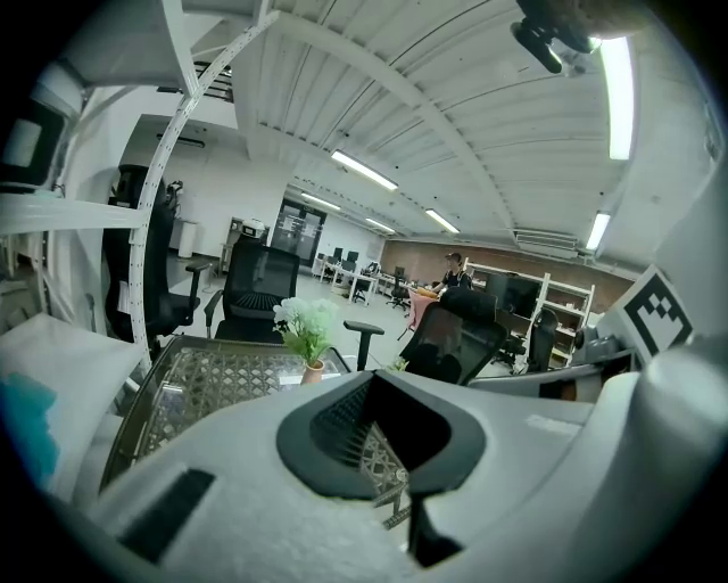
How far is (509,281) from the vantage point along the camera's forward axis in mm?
3137

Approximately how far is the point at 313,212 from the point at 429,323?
478.3cm

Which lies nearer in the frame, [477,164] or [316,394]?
[316,394]

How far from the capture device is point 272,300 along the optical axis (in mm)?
1106

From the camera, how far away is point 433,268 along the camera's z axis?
4.79 m

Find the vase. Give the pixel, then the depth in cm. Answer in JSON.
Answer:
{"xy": [312, 372], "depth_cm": 36.1}

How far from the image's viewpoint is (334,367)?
0.60 meters

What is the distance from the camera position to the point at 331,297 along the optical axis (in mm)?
4028

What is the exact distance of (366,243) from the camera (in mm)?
5066

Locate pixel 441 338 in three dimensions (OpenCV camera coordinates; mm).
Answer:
(424, 295, 910)

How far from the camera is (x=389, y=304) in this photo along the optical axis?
4911 millimetres

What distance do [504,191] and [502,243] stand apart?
1987 mm

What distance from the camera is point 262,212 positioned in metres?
3.41

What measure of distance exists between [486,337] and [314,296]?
3.41 metres

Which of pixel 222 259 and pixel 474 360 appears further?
pixel 222 259

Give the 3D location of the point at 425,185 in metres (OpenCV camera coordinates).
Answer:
(1.139, -1.986, 2.958)

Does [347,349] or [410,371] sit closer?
[410,371]

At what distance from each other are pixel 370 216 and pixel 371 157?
2.35 meters
